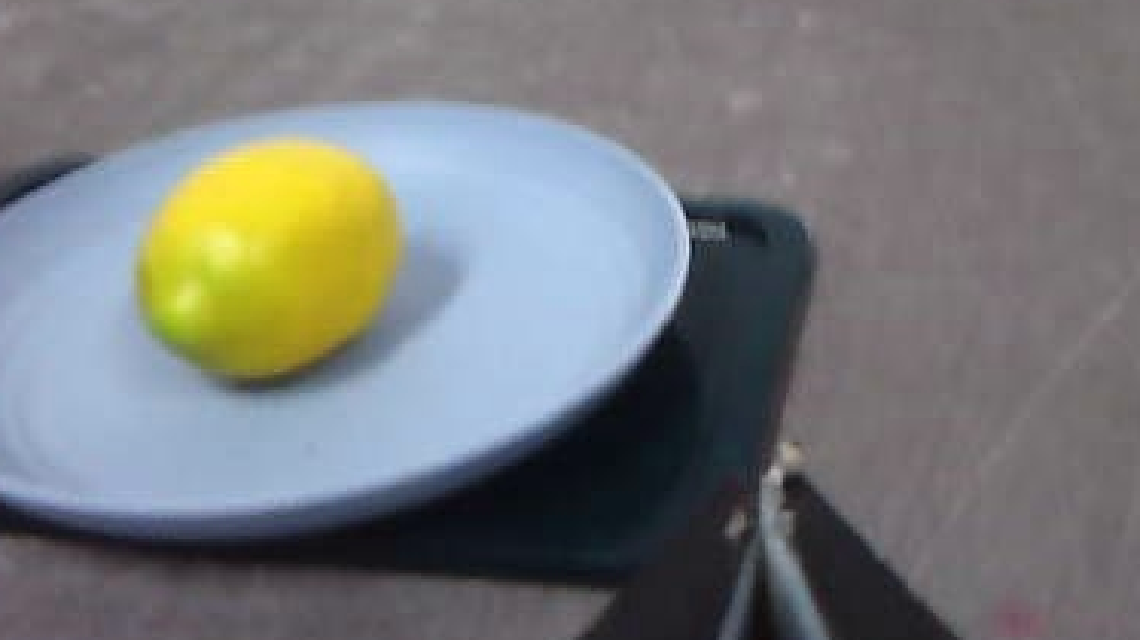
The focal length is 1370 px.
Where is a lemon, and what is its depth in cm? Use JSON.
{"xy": [266, 263], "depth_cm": 32.7}
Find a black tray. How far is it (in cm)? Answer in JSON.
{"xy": [592, 504], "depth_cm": 31.8}
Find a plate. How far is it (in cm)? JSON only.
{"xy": [28, 376], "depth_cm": 35.3}
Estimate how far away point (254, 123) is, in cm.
43.5
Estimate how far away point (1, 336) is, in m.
0.36
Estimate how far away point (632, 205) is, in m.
0.40
